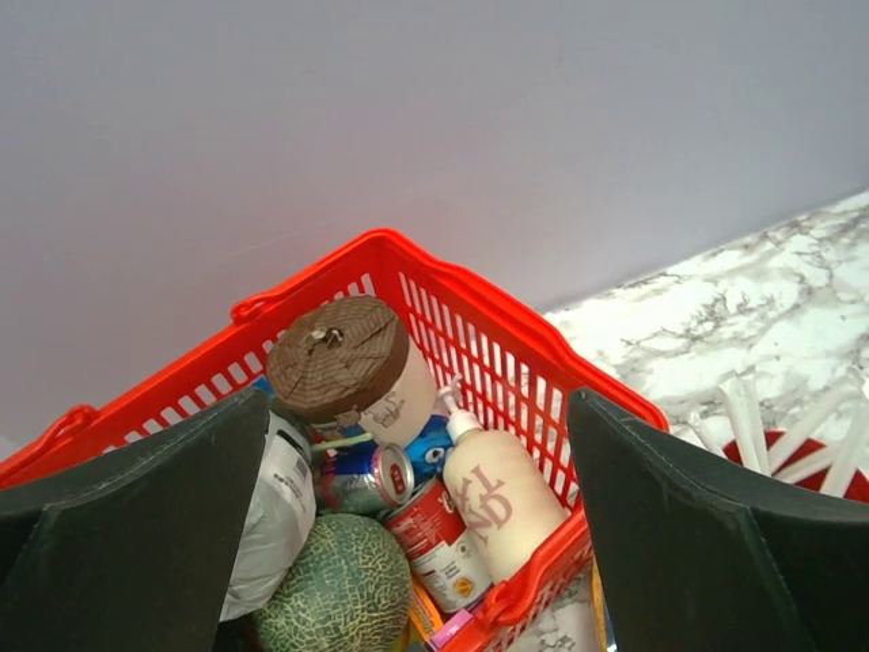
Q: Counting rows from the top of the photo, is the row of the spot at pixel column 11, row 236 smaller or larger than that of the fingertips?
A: The row number is smaller for the spot at pixel column 11, row 236.
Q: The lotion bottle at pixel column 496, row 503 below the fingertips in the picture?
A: Yes.
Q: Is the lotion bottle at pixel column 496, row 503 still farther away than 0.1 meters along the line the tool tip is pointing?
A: no
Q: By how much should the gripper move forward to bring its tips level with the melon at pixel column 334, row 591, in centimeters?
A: Approximately 1.4 centimeters.
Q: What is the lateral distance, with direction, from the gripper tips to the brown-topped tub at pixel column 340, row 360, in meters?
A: Best guess: 0.069 meters left.
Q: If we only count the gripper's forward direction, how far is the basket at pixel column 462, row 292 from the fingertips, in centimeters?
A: Something like 21.6 centimeters.
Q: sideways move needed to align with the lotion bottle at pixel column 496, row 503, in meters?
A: Roughly 0.052 meters right.
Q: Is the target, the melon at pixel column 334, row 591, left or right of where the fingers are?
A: From what I can see, left.
